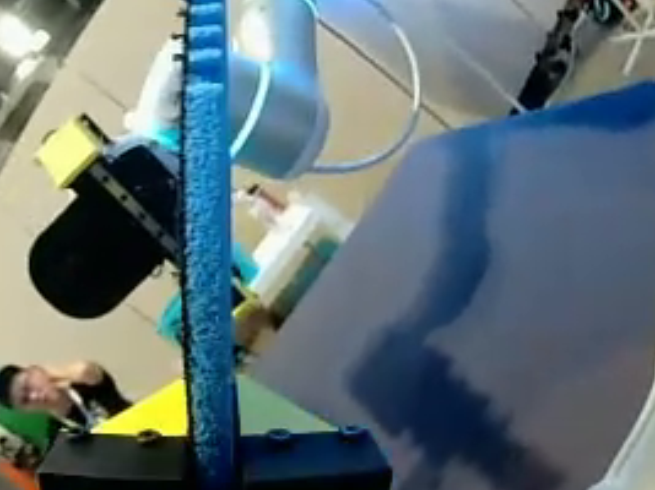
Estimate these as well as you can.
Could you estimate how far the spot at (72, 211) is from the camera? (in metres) 0.282 m
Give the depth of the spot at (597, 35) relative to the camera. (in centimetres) 216.8 cm
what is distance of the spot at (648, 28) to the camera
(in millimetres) 1768 mm
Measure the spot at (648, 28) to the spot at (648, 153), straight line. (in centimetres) 190.0 cm
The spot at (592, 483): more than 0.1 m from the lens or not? yes
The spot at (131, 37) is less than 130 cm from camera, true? no
